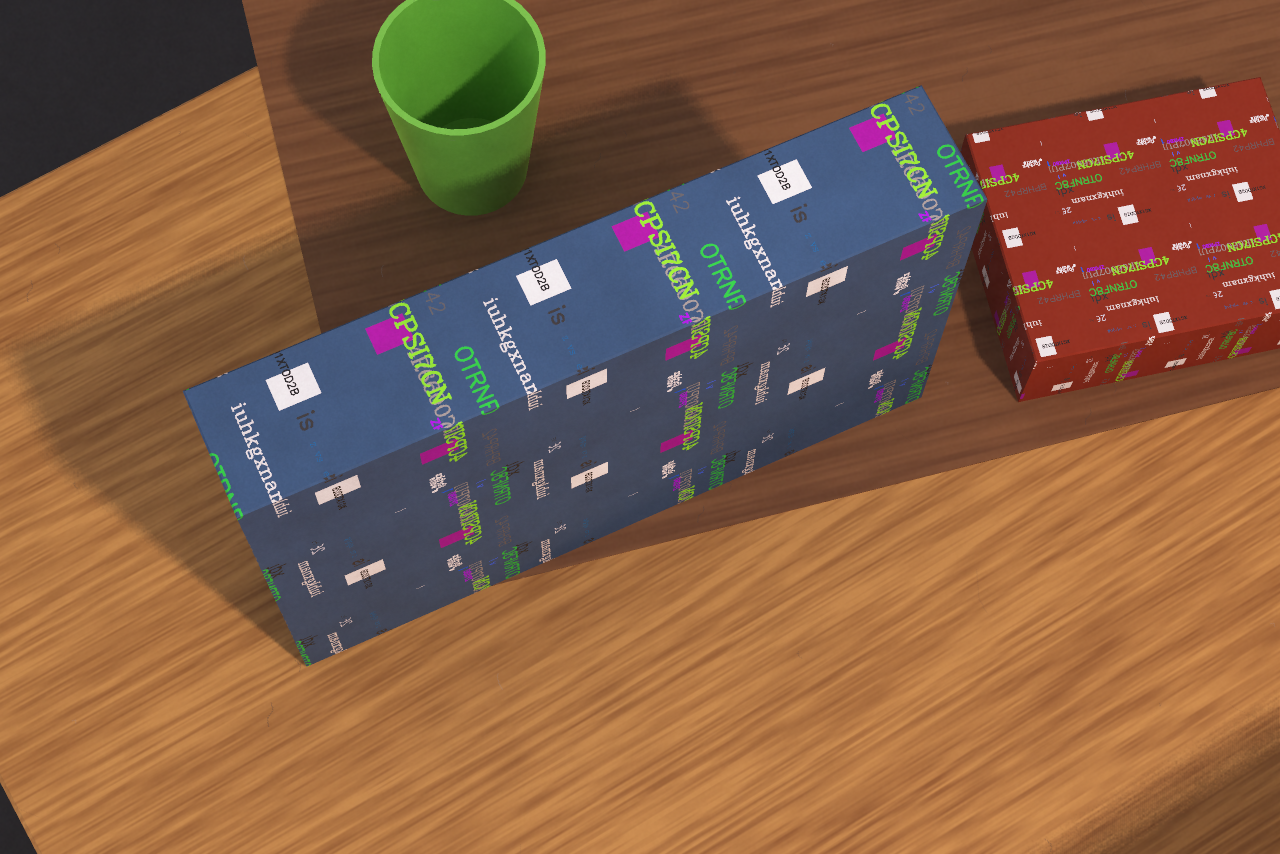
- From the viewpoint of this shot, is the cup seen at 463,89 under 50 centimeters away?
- No.
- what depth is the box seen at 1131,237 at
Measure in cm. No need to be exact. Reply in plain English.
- About 106 centimeters.
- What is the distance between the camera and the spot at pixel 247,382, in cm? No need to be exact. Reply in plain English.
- Maybe 86 centimeters.
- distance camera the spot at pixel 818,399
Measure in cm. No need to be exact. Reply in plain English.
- Around 101 centimeters.
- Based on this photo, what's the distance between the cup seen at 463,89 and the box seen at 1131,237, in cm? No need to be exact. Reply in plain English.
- Close to 32 centimeters.
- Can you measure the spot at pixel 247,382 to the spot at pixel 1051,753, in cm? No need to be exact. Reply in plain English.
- My estimate is 40 centimeters.
